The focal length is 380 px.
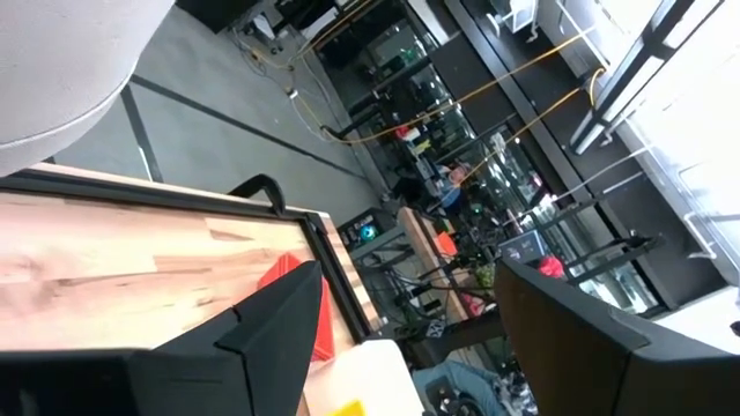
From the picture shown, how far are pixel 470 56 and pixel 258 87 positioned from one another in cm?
240.4

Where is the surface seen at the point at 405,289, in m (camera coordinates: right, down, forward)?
(0.251, 0.621, 2.996)

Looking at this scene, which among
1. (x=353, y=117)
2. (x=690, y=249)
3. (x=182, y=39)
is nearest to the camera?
(x=182, y=39)

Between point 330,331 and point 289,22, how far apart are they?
4128 millimetres

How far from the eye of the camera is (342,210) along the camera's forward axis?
3585mm

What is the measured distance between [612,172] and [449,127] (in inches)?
69.81

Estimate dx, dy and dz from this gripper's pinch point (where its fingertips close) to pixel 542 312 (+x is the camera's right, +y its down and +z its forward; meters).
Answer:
(0.026, 0.002, -0.030)

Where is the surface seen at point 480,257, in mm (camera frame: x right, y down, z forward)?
(675, 288, 2372)

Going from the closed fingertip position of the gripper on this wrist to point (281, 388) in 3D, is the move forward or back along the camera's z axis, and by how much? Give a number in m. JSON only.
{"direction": "back", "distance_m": 0.035}

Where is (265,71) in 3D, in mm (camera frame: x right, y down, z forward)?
(-1069, -1387, 3675)

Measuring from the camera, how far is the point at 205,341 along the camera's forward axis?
0.061m

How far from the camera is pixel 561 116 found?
158.19 inches

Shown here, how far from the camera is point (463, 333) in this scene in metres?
0.738

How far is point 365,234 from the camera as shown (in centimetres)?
272.0

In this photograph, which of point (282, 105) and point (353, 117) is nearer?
point (282, 105)

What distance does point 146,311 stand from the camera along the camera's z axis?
419mm

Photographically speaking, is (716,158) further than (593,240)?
No

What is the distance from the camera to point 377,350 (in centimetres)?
60.0

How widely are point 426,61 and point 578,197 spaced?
7.367 feet

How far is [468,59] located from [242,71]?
249.6 cm

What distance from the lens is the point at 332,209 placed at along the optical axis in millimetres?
3372

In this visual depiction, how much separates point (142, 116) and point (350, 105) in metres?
3.182

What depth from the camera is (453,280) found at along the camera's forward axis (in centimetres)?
204.3

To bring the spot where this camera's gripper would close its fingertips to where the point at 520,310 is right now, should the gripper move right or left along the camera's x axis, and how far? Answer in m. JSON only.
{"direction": "right", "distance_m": 0.025}

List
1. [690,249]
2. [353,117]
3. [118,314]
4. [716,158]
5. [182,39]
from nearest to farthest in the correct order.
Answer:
[118,314]
[182,39]
[716,158]
[690,249]
[353,117]

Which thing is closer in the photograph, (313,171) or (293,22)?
(313,171)

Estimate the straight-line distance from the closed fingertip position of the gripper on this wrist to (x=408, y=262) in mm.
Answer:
3047
